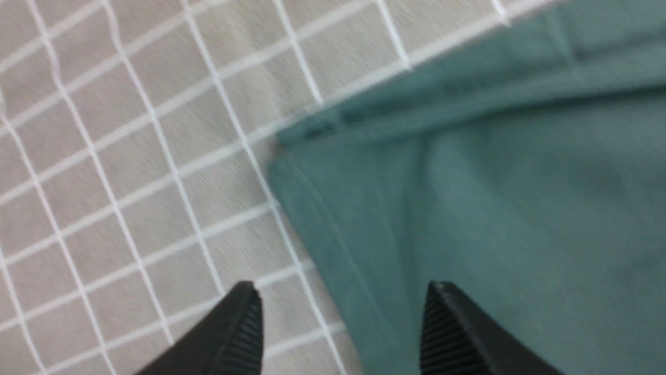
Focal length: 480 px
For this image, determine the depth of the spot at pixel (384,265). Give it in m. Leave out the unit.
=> 0.245
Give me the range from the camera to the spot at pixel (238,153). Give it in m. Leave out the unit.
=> 0.264
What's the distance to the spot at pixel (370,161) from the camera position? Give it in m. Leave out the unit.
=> 0.243
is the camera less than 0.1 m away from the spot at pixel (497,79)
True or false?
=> false
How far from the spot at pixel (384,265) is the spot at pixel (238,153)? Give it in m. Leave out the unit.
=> 0.099
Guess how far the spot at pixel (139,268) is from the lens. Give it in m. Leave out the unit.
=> 0.289
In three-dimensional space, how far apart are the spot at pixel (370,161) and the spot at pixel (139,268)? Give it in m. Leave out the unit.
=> 0.154
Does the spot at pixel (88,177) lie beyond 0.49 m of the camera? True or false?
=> false
